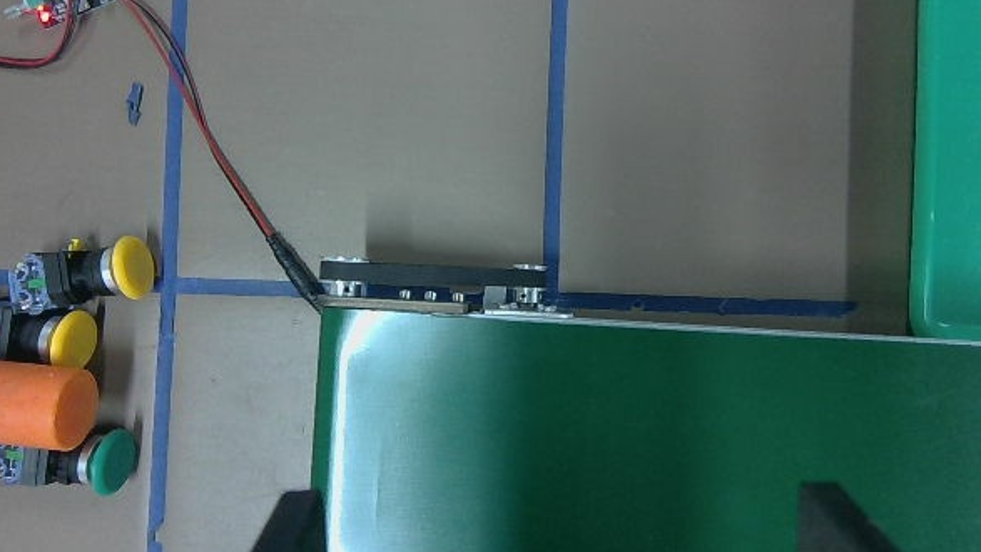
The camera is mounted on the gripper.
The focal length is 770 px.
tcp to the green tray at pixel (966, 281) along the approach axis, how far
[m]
0.314 m forward.
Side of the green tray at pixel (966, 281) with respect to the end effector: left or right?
Right, no doubt.
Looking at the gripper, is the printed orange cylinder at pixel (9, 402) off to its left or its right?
Going by the photo, left.
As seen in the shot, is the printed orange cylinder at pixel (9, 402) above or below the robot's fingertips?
In the shot, the printed orange cylinder at pixel (9, 402) is above the robot's fingertips.
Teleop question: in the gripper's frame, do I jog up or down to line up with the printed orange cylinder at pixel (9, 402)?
Move the gripper down.
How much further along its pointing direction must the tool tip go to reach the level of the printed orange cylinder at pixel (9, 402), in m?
0.255 m ahead.
